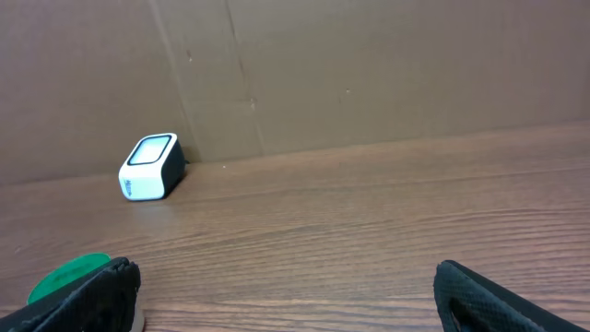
- I need to know which is nearer the camera, the point at (288, 286) or the point at (463, 101).
- the point at (288, 286)
- I need to know which is nearer the camera, the point at (471, 177) or the point at (219, 295).
- the point at (219, 295)
- I need to know which is nearer the camera, the point at (216, 316) or the point at (378, 238).
- the point at (216, 316)
- How far is the point at (438, 187) from where the picture was taken?
- 437mm
- Calculate the distance from the point at (288, 286) to the point at (463, 101).
- 474mm
- Between the point at (219, 295) and the point at (471, 177), how far is it?
- 389mm
